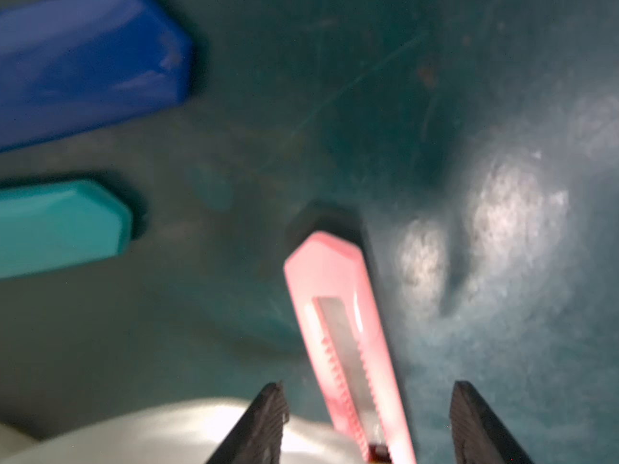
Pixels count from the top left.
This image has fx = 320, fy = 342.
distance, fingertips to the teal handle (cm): 13
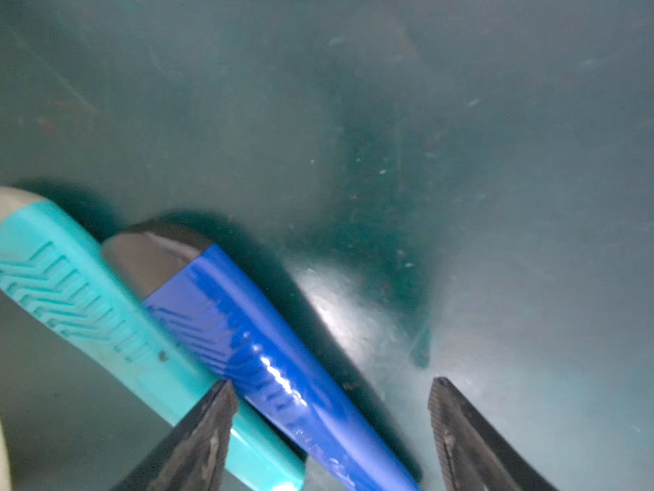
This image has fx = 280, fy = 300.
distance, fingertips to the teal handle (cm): 10
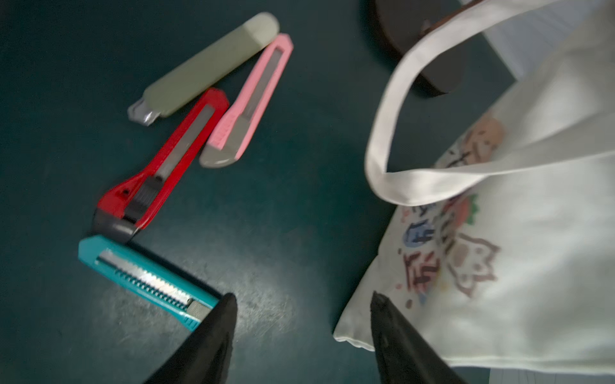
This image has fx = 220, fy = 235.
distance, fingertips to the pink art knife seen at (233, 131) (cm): 18
